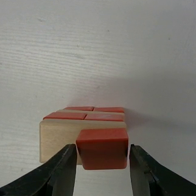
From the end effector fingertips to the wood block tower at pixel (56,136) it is 3 cm.
